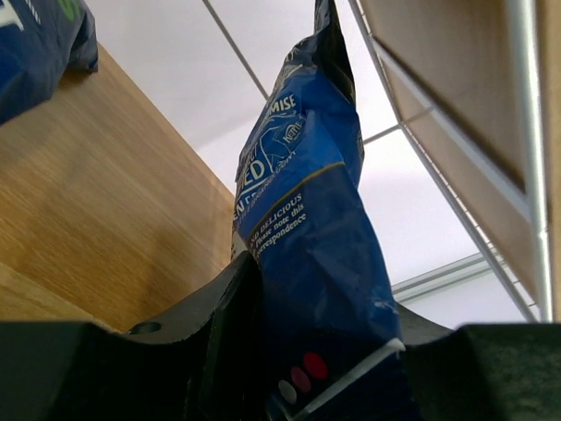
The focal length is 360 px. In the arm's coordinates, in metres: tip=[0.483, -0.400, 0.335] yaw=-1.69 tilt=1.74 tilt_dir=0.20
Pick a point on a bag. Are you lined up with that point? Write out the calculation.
Bag: pixel (48, 36)
Spot straight below the gripper: (292, 264)
Error right in the picture ≈ -0.108 m
Error up in the picture ≈ -0.004 m
Picture right, in the arm's axes = (cos(yaw), sin(yaw)) = (cos(-1.69), sin(-1.69)) = (-0.119, -0.993)
Picture up, in the arm's axes = (-sin(yaw), cos(yaw)) = (0.993, -0.119)
Move = error right · picture right + error up · picture up = -0.108 · (-0.119, -0.993) + (-0.004) · (0.993, -0.119) = (0.009, 0.108) m
New position = tip + move = (0.483, -0.400) + (0.009, 0.108) = (0.492, -0.292) m
Distance to move = √(0.009² + 0.108²) = 0.108 m
Lined up (within 0.02 m)? 0.108 ≥ 0.02, so no
